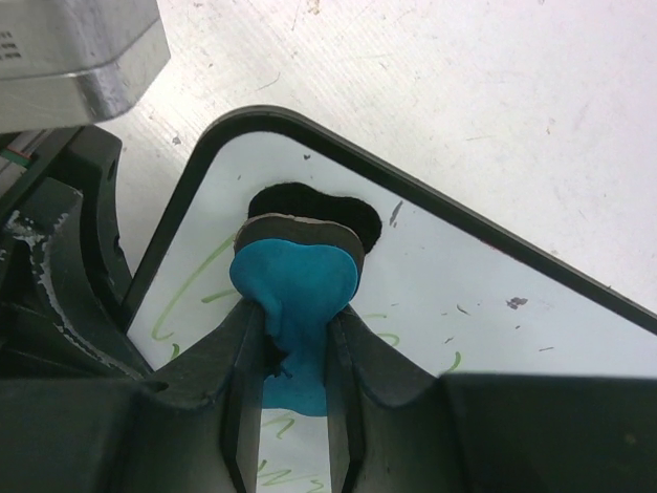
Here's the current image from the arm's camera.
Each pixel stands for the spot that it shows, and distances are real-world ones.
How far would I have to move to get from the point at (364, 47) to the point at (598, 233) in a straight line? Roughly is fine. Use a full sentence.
The straight-line distance between the point at (364, 47) and the point at (598, 233) is 8 inches.
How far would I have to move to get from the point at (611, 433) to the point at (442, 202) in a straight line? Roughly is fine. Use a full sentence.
The straight-line distance between the point at (611, 433) and the point at (442, 202) is 4 inches.
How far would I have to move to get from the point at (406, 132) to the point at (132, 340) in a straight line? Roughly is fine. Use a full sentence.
The straight-line distance between the point at (406, 132) and the point at (132, 340) is 9 inches.
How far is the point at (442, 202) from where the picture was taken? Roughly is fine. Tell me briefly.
The point at (442, 202) sits 5 inches from the camera.
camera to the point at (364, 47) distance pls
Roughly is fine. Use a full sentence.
From the lens, the point at (364, 47) is about 12 inches away.
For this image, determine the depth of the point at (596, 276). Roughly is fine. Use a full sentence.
The distance between the lens and the point at (596, 276) is 13 inches.
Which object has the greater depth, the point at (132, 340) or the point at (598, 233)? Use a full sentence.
Of the point at (132, 340) and the point at (598, 233), the camera is farther from the point at (598, 233).
